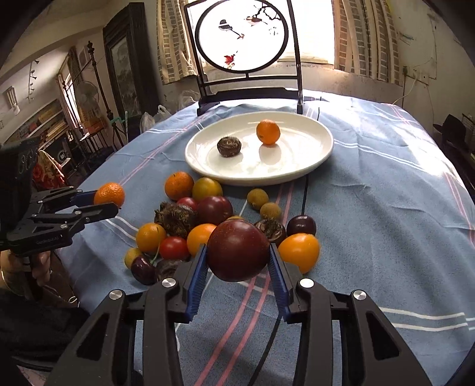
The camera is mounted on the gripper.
Tap the orange fruit at pixel (x=178, y=185) on its side nearest the dark brown chestnut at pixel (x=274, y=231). Does it scoot left or right as the camera sees it?
left

In a camera coordinate system whose z axis points into the scene, would the dark brown fruit at pixel (x=238, y=252) sit at a higher z than the dark brown chestnut?
no

Starting at the camera, which would the arm touch after the shorter straight move, the dark brown fruit at pixel (x=238, y=252) or the orange fruit at pixel (x=178, y=185)?
the dark brown fruit

If the image is cropped to the columns between its left edge and the dark brown chestnut's center, is the orange fruit at pixel (x=178, y=185)'s center inside the crop?
yes

Suppose a haze effect is added that grows stronger toward the top of the picture; which of the orange fruit at pixel (x=178, y=185) or the dark brown fruit at pixel (x=238, y=252) looks hazier?
the orange fruit

